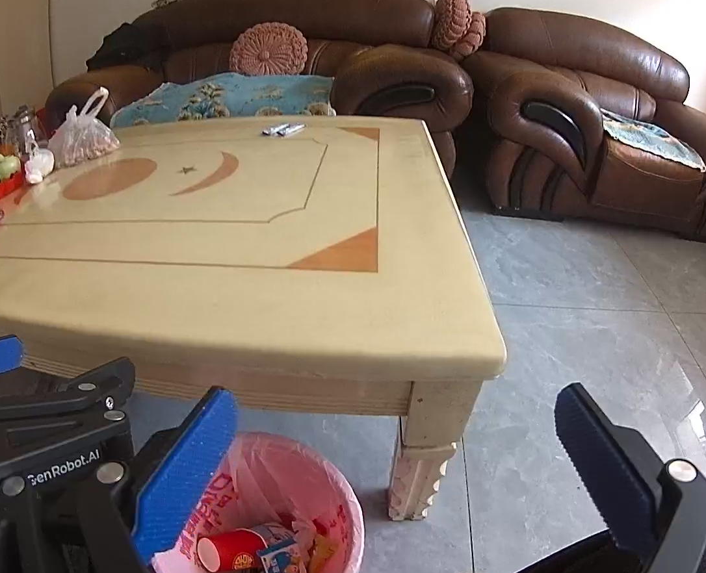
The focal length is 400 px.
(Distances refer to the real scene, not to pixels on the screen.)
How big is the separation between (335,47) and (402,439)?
5.767ft

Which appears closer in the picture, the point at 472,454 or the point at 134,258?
the point at 134,258

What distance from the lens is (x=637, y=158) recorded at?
1.198m

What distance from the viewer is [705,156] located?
122.4 cm

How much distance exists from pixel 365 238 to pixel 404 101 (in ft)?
3.192

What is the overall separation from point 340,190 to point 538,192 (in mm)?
1144

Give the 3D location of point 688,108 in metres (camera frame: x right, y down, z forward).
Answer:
(1.833, -0.996, 1.457)

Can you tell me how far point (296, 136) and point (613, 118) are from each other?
1.503 metres

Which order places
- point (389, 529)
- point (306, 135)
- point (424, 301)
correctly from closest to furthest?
point (424, 301)
point (389, 529)
point (306, 135)

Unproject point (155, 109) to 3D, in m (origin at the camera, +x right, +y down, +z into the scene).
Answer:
(-0.801, -0.685, 1.332)

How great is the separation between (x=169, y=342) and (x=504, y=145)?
4.411ft

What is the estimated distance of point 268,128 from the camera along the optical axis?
2.824 feet

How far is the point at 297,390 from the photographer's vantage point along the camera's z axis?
1.292 feet

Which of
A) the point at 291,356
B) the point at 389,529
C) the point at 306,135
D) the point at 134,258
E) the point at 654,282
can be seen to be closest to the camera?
the point at 291,356

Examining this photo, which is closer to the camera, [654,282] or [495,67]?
[654,282]

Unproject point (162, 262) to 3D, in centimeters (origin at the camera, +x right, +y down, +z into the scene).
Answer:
(-22.7, -2.7, 43.5)

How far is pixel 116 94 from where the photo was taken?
4.528ft

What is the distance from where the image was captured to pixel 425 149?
29.69 inches

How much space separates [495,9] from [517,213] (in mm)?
1163

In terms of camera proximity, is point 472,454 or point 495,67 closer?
point 472,454

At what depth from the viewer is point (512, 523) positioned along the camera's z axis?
596mm

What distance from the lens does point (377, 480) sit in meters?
0.692

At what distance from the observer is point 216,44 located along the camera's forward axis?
166.0 cm
